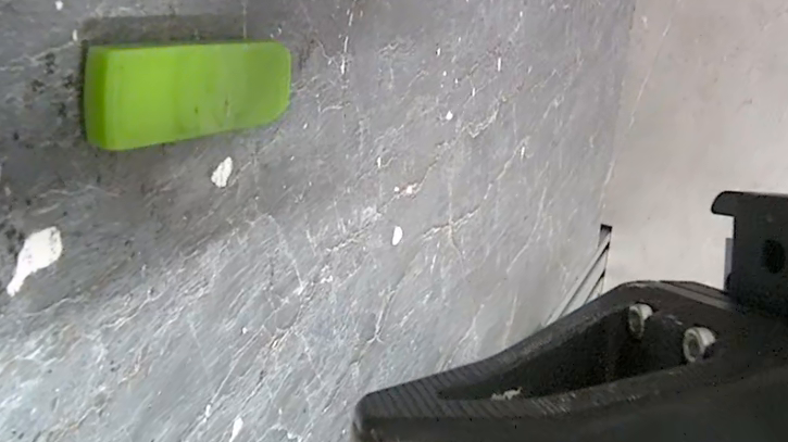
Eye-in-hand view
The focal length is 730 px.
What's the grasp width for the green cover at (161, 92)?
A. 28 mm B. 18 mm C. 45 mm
B.
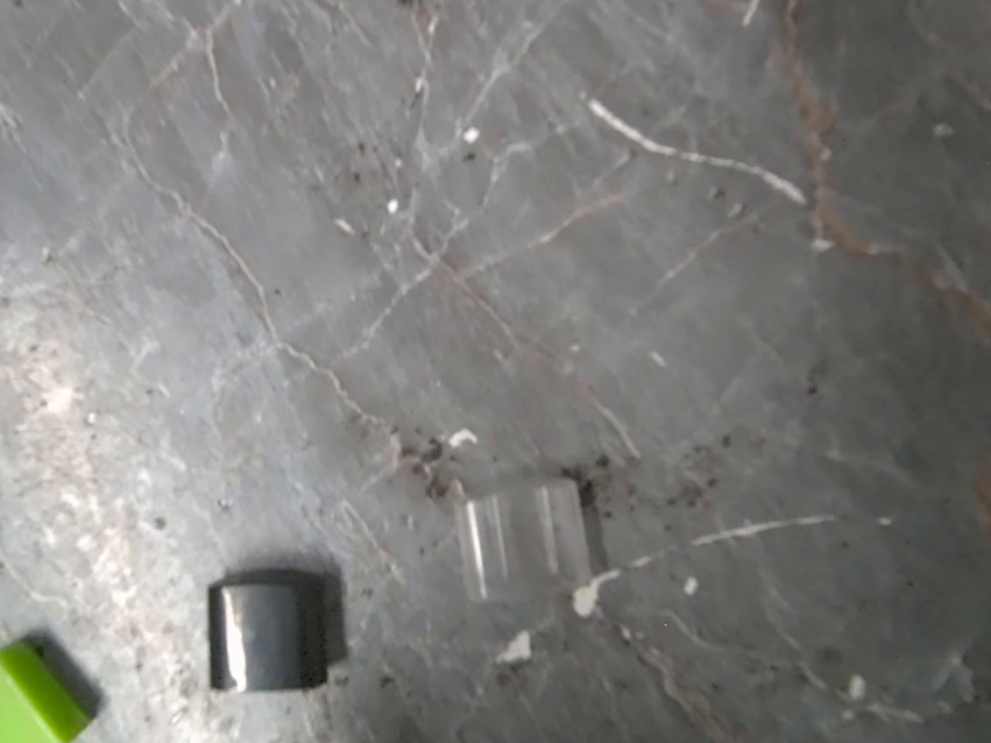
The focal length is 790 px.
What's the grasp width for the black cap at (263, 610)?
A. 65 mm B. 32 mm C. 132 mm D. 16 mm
D.
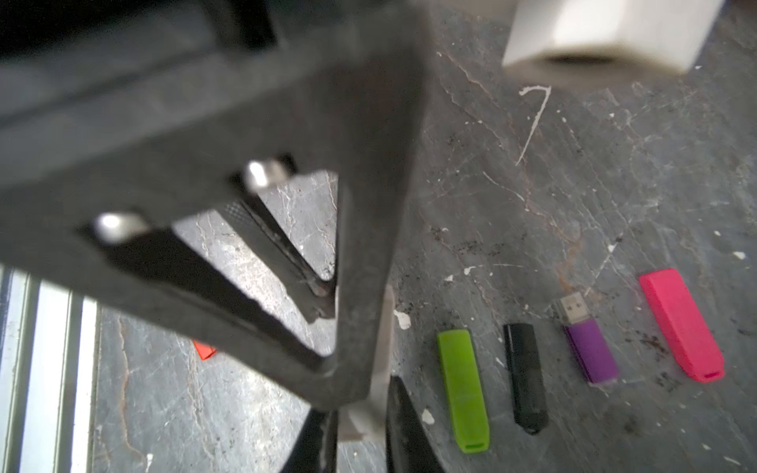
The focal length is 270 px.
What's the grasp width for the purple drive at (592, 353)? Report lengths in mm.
18 mm
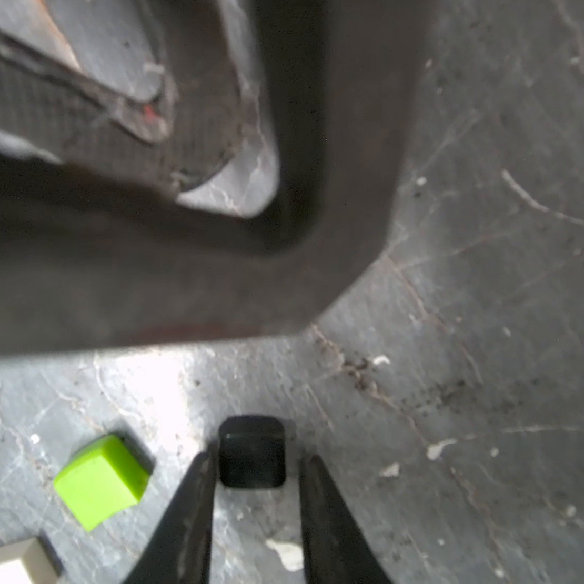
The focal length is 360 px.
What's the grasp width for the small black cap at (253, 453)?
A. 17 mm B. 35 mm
A.
